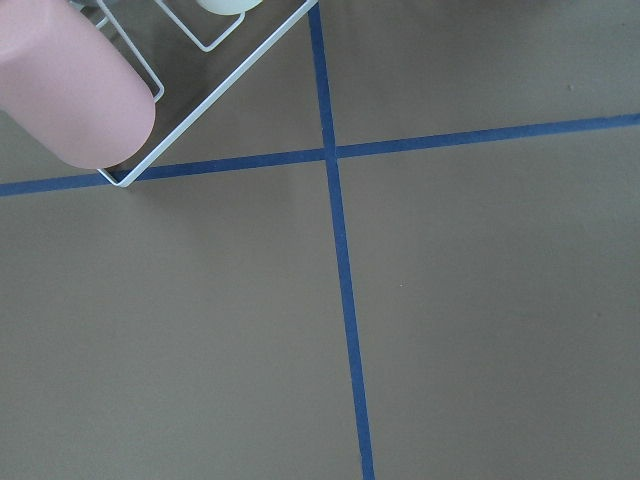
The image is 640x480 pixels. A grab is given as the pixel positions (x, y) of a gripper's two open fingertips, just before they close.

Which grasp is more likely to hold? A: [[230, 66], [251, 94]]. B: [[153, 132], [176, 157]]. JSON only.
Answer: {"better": "B", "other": "off_balance"}

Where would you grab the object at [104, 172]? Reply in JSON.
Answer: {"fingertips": [[159, 132], [182, 145]]}

